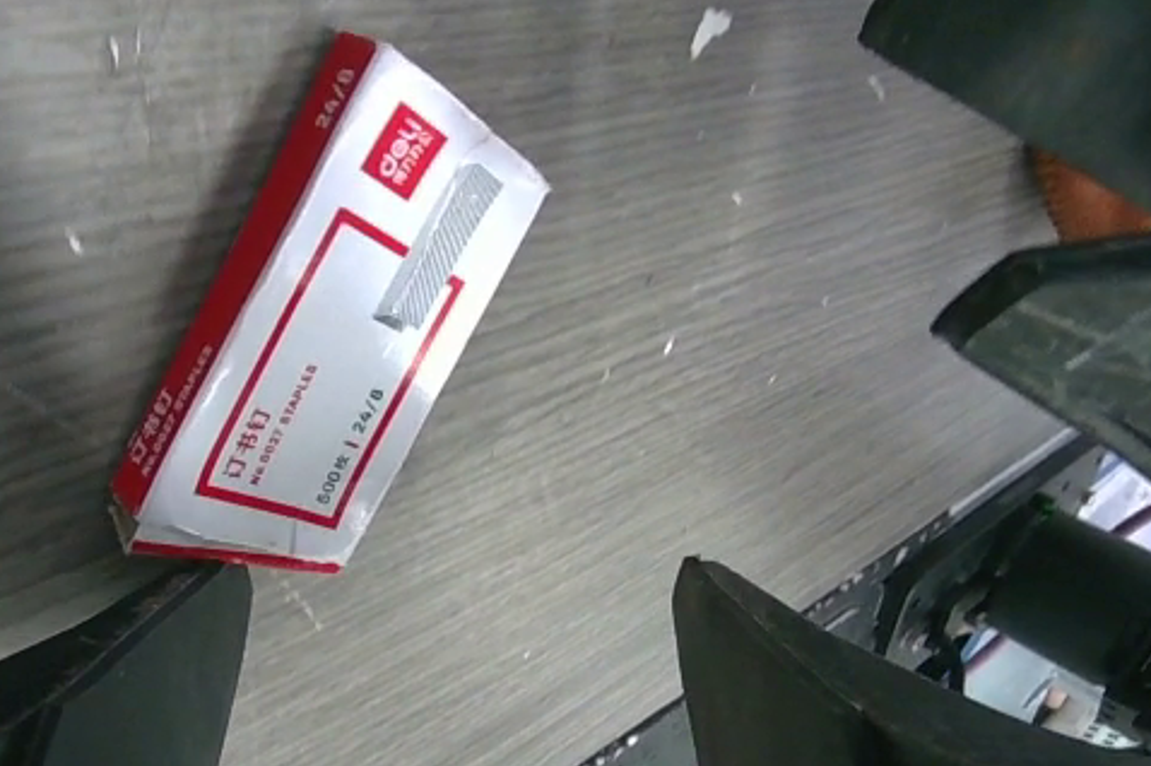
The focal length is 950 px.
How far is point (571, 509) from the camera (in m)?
0.207
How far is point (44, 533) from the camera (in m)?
0.128
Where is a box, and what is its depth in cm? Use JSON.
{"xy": [391, 215], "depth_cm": 12.7}
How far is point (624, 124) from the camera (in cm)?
16.4
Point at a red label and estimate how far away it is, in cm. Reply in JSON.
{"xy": [403, 155], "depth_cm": 12.4}
